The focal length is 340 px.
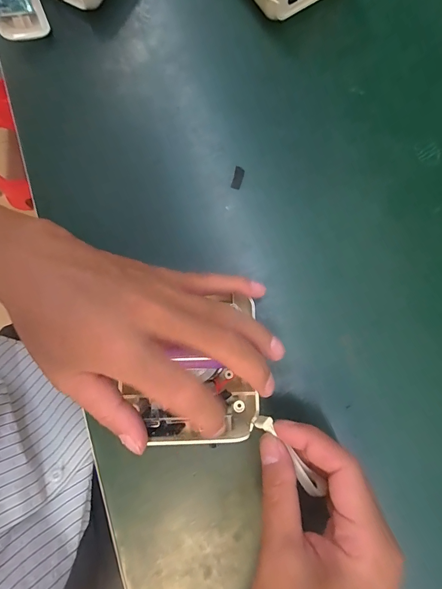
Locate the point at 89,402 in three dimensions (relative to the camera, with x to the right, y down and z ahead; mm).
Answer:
(-71, 58, 197)

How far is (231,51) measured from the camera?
0.973 feet

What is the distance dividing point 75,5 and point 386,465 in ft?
1.51

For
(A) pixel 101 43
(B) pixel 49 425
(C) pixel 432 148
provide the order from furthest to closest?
(B) pixel 49 425 → (A) pixel 101 43 → (C) pixel 432 148

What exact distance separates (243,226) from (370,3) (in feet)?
0.75

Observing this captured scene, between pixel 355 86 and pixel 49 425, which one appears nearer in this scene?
pixel 355 86

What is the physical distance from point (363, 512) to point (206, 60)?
1.151 feet

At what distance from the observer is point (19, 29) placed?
0.29m

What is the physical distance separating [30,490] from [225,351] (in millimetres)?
260

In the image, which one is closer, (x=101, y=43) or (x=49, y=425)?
(x=101, y=43)

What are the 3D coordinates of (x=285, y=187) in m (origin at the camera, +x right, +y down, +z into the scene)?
(0.054, -0.090, 0.274)

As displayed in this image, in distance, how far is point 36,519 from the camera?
1.085 feet

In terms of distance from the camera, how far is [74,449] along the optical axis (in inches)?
14.47

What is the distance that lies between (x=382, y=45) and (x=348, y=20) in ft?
0.12

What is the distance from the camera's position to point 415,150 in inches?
10.61

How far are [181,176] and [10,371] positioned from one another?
11.09 inches

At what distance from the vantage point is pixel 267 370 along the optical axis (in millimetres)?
194

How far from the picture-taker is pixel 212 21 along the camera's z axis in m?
0.30

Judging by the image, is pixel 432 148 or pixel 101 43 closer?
pixel 432 148

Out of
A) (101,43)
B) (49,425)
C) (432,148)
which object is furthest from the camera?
(49,425)

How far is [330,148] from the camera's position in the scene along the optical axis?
0.28 meters

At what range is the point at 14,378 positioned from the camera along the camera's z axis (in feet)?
1.26

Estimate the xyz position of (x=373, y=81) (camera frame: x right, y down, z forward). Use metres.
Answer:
(0.131, -0.184, 0.272)
